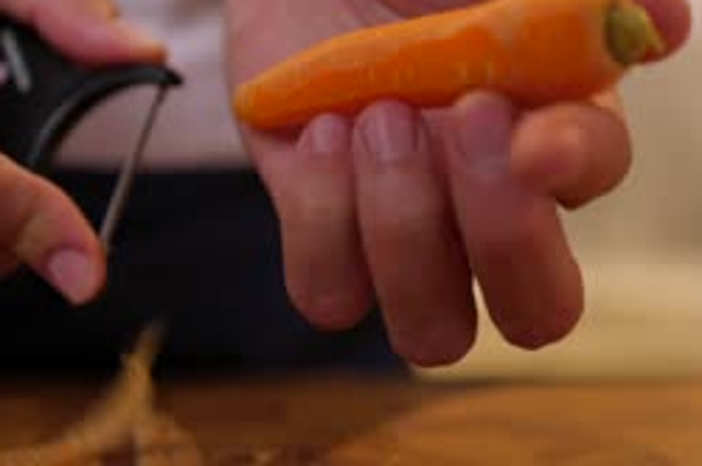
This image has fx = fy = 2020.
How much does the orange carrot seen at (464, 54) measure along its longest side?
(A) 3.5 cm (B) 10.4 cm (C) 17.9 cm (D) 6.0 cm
(B)
